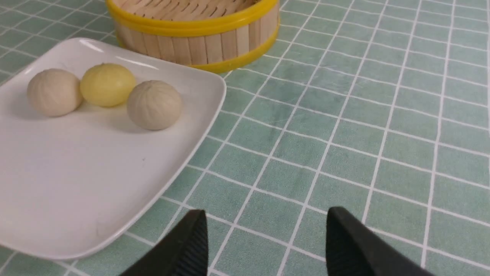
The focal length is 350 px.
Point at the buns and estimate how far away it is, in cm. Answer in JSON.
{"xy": [154, 104], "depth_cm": 32.3}
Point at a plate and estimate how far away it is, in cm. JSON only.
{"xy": [76, 184], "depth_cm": 30.6}
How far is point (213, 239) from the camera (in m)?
0.273
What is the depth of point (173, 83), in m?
0.393
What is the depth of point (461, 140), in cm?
33.9
